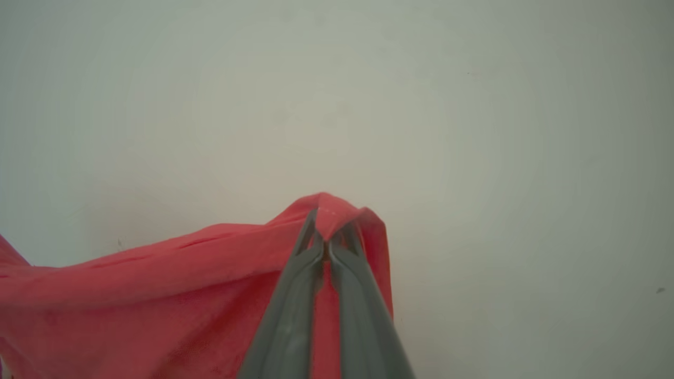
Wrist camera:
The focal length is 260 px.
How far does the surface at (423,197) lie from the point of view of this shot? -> Depth: 34.2 centimetres.
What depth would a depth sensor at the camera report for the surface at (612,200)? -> 27.0 centimetres, roughly.
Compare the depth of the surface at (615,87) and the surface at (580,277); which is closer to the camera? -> The surface at (615,87) is the nearer one.
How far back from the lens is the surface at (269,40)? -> Looks like 35.6 centimetres.
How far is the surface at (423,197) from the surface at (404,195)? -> My estimate is 2.5 centimetres.
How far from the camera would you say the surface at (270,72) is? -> I'd say 37.6 centimetres.
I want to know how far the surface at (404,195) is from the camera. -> 35.0 centimetres from the camera.
